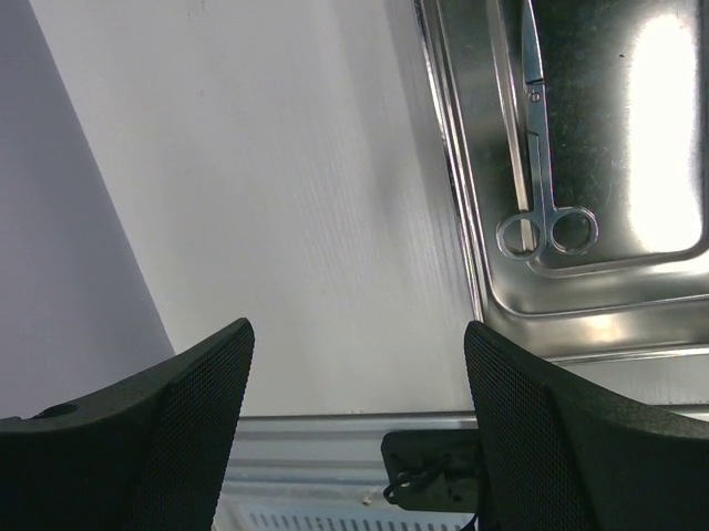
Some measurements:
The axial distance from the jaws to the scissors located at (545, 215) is 9.8 centimeters.
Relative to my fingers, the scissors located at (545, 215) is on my right.
